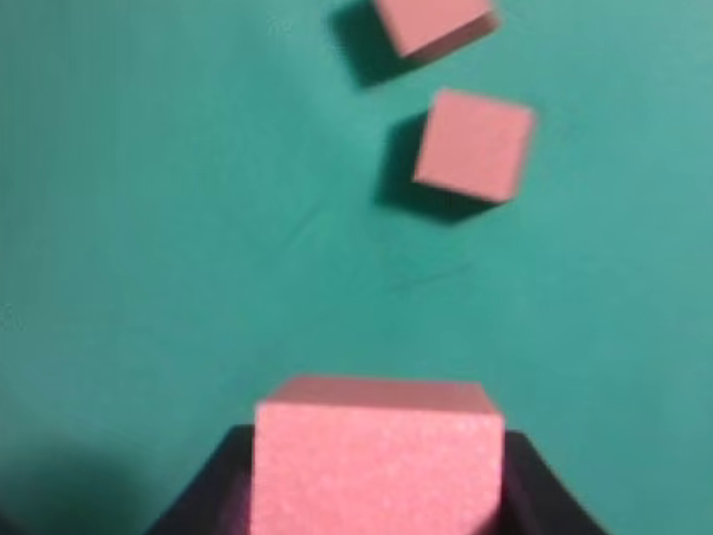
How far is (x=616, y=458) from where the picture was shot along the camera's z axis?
288 mm

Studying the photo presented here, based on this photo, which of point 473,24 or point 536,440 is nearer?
point 473,24

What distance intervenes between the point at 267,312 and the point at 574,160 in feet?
0.421

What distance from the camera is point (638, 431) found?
0.285 metres

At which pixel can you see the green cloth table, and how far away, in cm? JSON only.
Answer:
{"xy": [91, 212], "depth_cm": 34.1}

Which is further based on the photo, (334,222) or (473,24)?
(334,222)

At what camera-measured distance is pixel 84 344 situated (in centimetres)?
34.8

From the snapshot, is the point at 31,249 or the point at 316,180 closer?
the point at 316,180

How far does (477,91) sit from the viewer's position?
11.31 inches

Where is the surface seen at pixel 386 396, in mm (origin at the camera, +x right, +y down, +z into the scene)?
(4, 17, 110)

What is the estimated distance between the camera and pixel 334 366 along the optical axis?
12.37 inches

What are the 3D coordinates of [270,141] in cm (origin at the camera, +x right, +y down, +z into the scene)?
(-3.2, -4.8, 31.2)

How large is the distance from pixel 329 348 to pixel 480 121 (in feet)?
0.351

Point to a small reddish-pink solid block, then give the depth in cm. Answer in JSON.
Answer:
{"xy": [374, 520], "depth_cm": 9.9}

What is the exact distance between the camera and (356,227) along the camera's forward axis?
30.5cm

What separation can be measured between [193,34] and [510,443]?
0.249 meters

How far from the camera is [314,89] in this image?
305 mm

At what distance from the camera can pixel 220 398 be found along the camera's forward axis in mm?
331

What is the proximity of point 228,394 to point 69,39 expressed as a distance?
15.8 centimetres
